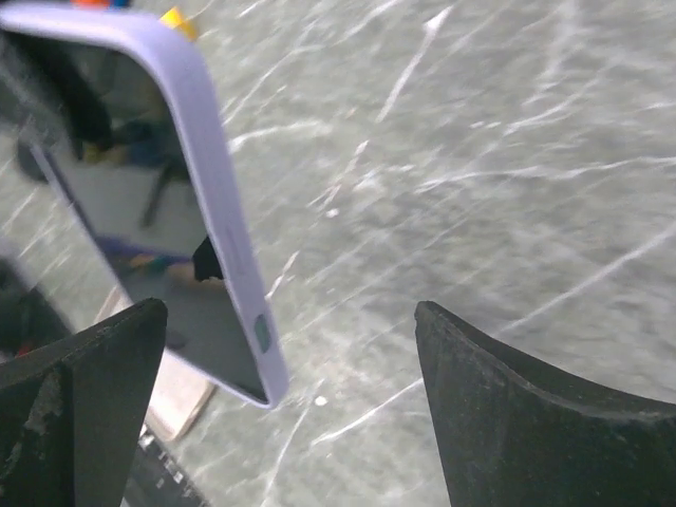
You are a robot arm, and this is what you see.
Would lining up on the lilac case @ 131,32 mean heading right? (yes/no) no
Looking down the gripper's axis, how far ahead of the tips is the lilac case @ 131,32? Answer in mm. approximately 10 mm
